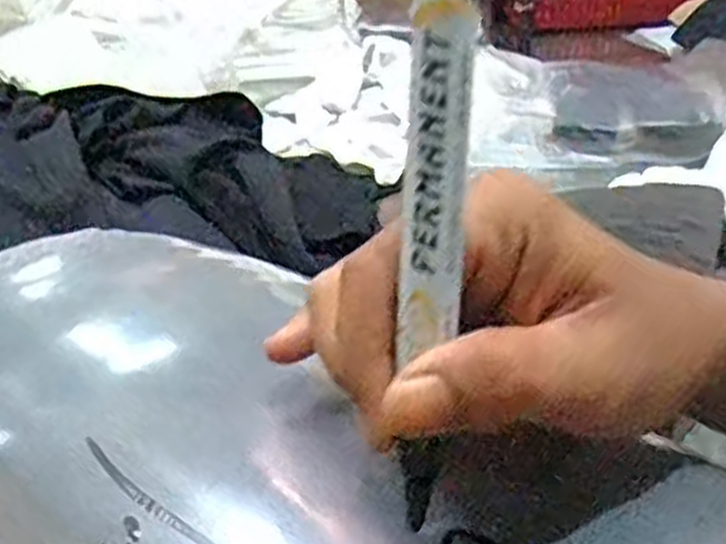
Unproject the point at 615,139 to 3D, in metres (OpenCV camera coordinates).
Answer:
(0.483, -0.246, 1.662)

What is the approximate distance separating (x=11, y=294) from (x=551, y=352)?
1.038 feet

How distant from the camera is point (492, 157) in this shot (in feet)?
5.412

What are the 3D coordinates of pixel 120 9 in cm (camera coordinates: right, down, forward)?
(-65.0, -69.0, 242.2)

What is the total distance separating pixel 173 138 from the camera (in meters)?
1.292

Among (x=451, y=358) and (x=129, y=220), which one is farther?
(x=129, y=220)

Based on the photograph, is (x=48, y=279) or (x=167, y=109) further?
(x=167, y=109)

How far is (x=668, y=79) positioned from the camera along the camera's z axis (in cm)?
173.7

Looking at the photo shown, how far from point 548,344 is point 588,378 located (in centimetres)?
1.3

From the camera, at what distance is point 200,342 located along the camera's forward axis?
1.425 ft

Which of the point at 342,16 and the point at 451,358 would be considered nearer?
the point at 451,358

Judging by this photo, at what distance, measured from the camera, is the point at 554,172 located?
1676 mm

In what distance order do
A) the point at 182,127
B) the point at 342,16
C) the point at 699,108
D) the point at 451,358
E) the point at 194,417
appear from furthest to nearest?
the point at 342,16, the point at 699,108, the point at 182,127, the point at 194,417, the point at 451,358

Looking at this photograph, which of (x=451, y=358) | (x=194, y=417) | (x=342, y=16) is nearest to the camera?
(x=451, y=358)

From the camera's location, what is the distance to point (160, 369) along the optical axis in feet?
1.386

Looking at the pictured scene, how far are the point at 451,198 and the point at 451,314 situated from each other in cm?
2.7

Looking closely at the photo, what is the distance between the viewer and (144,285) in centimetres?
45.2

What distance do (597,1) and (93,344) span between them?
8.626ft

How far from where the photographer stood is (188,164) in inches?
49.79

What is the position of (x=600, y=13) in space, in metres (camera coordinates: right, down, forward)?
(0.742, -0.790, 2.777)

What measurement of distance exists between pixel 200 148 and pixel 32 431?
0.946 m

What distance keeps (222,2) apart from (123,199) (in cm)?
130.6

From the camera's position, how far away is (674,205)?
1126mm
